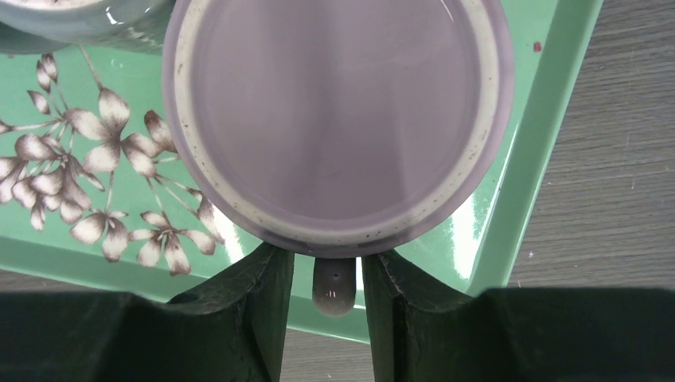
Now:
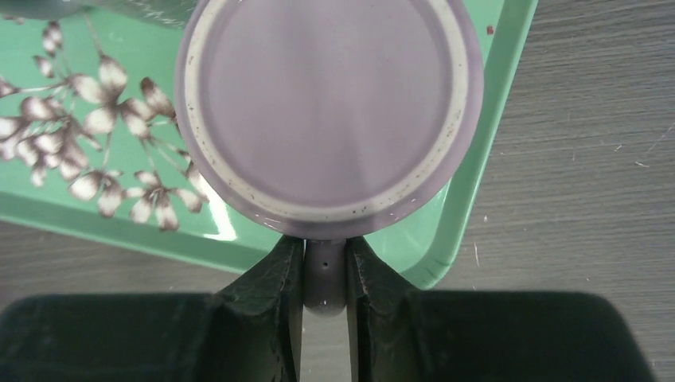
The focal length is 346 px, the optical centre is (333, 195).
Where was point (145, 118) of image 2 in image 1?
[150, 155]
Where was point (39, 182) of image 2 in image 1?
[39, 225]
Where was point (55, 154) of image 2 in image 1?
[54, 195]
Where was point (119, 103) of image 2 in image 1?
[121, 139]
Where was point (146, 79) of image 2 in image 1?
[150, 113]
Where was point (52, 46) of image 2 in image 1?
[46, 80]
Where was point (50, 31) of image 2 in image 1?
[44, 63]
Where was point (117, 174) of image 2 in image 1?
[122, 215]
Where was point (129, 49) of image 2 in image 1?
[130, 80]
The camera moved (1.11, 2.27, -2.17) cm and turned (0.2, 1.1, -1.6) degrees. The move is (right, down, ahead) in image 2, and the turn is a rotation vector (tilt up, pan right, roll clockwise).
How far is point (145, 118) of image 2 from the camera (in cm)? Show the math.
Same point in image 1: (150, 155)
Lens distortion: small
Without the rotation = (150, 155) rotated by (-0.2, -1.1, 1.6) degrees = (143, 151)
Disparity in y = 151 − 118 = 33 px
Pixels from centre = 151 − 195 = -44 px
Depth = (focal length × move down − pixels from centre × move ahead) / disparity = (346 × 2.27 − (-44) × (-2.17)) / 33 = (785.42 − 95.48) / 33 = 689.94 / 33 = 20.9 cm
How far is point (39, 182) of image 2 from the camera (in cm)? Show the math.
Same point in image 1: (39, 225)
Lens distortion: small
Without the rotation = (39, 225) rotated by (-0.2, -1.1, 1.6) degrees = (27, 218)
Disparity in y = 218 − 182 = 36 px
Pixels from centre = 218 − 195 = 23 px
Depth = (focal length × move down − pixels from centre × move ahead) / disparity = (346 × 2.27 − 23 × (-2.17)) / 36 = (785.42 − (-49.91)) / 36 = 835.33 / 36 = 23.2 cm
